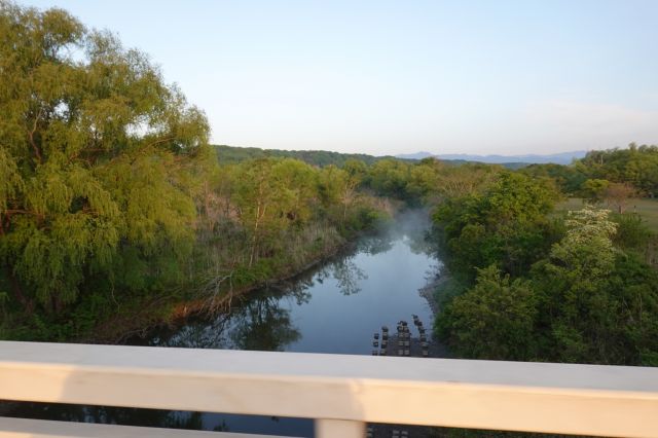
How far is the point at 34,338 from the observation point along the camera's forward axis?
29.7 ft

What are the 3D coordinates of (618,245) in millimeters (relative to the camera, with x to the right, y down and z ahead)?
(8124, 736, 11695)

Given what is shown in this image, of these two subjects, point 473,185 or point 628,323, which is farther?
point 473,185

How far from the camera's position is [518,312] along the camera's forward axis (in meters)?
8.66

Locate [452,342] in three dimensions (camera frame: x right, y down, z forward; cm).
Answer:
(338, 338, 1137)

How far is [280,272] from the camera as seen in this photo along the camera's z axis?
1814 cm

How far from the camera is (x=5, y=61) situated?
7.81 m

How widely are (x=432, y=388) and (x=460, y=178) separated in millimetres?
32831

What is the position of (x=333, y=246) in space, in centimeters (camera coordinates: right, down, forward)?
(27, 158, 2422)

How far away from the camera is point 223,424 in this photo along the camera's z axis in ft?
26.3

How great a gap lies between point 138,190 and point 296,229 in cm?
1381

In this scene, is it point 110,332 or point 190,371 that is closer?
point 190,371

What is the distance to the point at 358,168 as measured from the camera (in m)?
53.5

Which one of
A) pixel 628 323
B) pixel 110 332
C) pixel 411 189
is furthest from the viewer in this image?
pixel 411 189

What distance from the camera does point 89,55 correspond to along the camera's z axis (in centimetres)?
909

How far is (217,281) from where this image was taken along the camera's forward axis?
46.2 feet

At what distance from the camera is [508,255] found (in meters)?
12.8

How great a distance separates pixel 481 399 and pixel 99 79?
10043 millimetres

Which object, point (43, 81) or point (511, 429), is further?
point (43, 81)

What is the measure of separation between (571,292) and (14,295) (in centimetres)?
1268

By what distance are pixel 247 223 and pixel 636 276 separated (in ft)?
45.0

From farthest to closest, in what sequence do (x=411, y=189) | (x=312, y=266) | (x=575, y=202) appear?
(x=411, y=189), (x=575, y=202), (x=312, y=266)

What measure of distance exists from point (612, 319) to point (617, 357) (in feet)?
2.35
